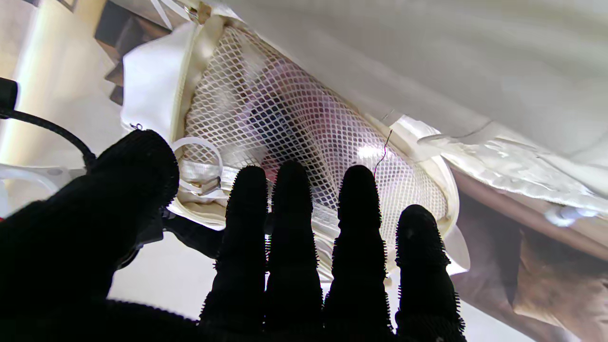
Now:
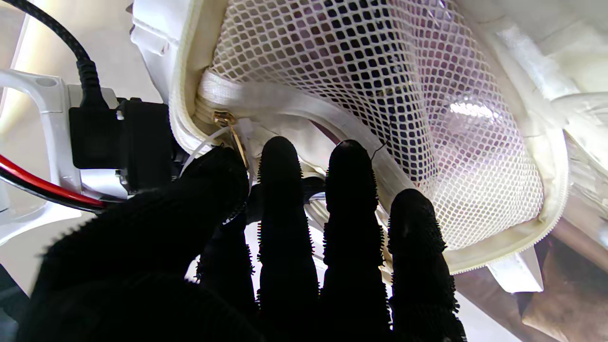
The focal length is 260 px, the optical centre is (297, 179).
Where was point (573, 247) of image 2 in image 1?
[542, 231]
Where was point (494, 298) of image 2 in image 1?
[483, 292]
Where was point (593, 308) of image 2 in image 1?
[576, 287]
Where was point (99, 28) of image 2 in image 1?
[79, 97]
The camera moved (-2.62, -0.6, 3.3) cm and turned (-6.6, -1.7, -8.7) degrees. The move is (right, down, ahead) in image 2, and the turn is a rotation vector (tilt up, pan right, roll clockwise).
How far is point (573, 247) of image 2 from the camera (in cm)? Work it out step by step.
In image 1: (542, 231)
Lens distortion: too large to triangulate
Estimated depth ≈ 45.0 cm
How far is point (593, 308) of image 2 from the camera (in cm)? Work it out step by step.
In image 1: (576, 287)
Lens distortion: too large to triangulate
Estimated depth ≈ 44.7 cm
